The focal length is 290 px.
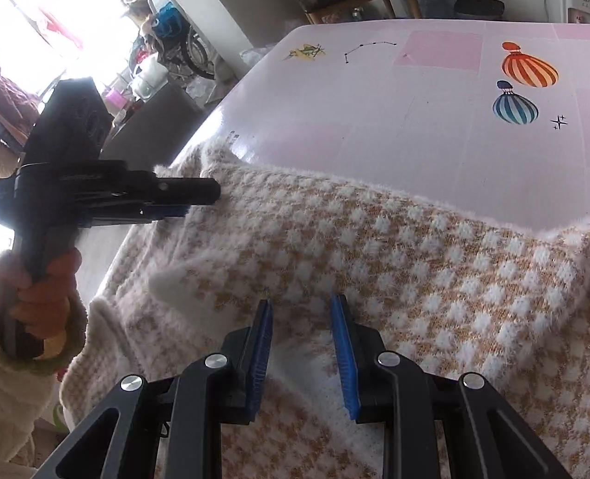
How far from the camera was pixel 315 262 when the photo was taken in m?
0.14

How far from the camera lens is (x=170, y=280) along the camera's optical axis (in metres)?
0.18

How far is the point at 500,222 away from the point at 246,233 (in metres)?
0.15

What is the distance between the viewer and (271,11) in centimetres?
114.5

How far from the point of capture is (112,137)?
1090mm

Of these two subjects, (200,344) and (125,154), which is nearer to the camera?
(200,344)

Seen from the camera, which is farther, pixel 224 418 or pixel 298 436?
pixel 298 436

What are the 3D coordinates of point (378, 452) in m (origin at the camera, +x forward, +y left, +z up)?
(0.089, -0.034, -0.088)

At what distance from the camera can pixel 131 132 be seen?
44.34 inches

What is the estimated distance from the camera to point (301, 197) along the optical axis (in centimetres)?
15.9

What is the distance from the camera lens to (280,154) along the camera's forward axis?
25.8 centimetres

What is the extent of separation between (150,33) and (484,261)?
195.2cm

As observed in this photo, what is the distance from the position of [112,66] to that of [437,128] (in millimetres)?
2696

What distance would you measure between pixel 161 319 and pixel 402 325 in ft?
0.53

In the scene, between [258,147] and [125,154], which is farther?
[125,154]

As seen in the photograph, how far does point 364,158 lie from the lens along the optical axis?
208 millimetres

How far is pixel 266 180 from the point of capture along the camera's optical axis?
182mm

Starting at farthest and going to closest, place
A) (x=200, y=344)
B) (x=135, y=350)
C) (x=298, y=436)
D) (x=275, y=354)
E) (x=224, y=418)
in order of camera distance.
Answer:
(x=135, y=350)
(x=200, y=344)
(x=275, y=354)
(x=298, y=436)
(x=224, y=418)

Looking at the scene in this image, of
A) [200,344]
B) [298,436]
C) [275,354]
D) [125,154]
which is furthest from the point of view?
[125,154]

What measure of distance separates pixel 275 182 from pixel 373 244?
78 mm

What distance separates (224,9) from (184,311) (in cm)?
146.7

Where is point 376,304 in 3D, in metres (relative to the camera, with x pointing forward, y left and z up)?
(0.118, -0.036, -0.029)

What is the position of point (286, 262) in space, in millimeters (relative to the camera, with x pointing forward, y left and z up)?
(143, 4, -12)
